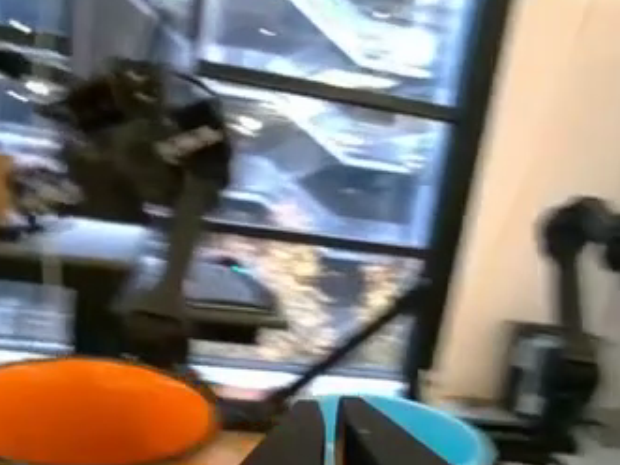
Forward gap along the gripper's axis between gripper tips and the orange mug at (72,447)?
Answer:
14.2 cm
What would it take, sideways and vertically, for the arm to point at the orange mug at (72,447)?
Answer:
Left: 10.2 cm, down: 9.3 cm
